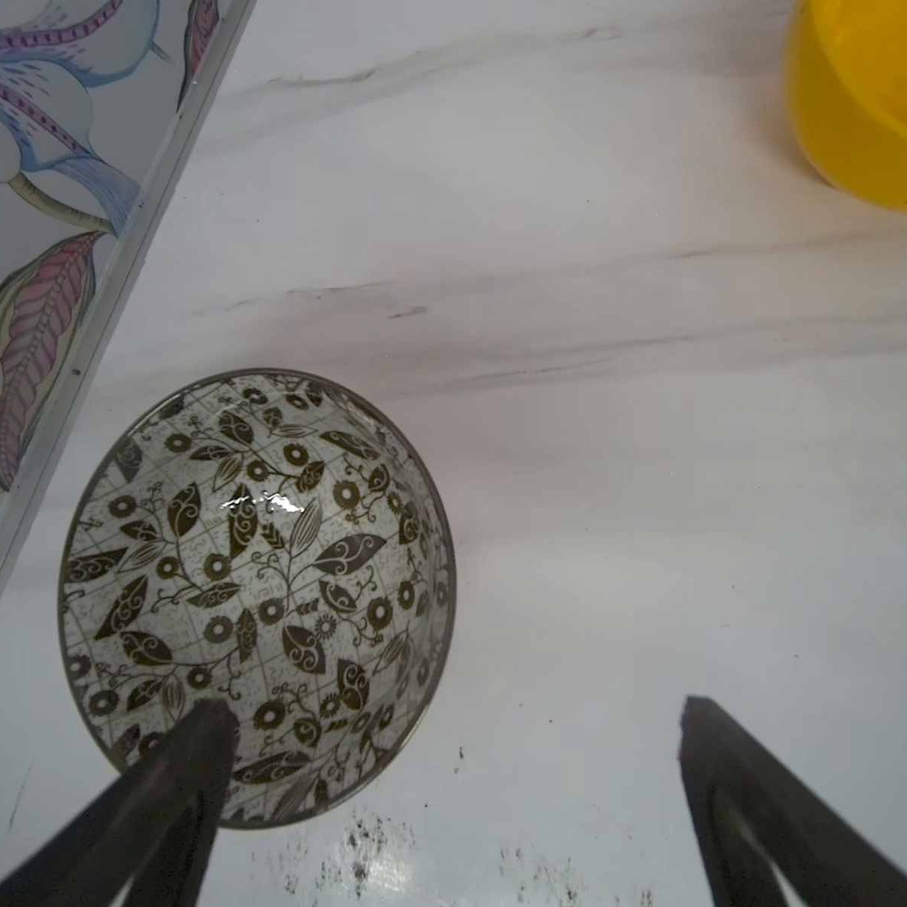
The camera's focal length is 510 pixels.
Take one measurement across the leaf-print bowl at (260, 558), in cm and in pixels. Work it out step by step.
Actual span ≈ 11.7 cm
Opposite edges: (83, 496), (433, 689)
Span in the image = √((433 - 83)² + (689 - 496)²) = 400 px
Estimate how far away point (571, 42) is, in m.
0.22
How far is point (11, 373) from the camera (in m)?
0.26
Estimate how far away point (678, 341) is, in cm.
19.9
